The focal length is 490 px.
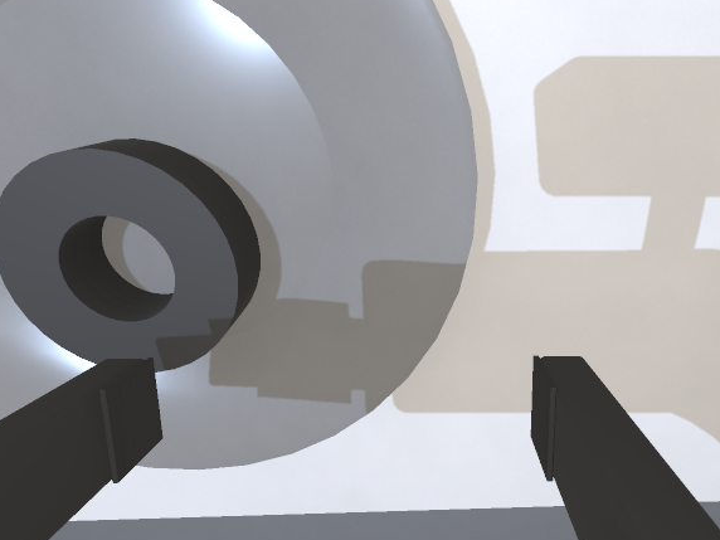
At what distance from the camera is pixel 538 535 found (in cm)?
102.1

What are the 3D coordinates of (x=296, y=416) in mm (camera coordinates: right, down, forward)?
(-20, 49, 170)

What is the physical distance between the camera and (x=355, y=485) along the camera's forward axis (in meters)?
0.199

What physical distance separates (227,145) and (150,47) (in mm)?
31

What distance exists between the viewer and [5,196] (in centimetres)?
14.5

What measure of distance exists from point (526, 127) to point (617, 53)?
3.1 centimetres

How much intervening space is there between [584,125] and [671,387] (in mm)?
100

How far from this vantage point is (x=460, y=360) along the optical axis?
171 millimetres

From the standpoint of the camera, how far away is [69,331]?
0.160 meters

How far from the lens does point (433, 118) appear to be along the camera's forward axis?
0.415 ft

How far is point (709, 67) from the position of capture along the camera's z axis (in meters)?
0.124

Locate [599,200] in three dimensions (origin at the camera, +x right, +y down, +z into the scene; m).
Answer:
(0.074, -0.021, 0.143)

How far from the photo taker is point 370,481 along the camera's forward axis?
0.649ft
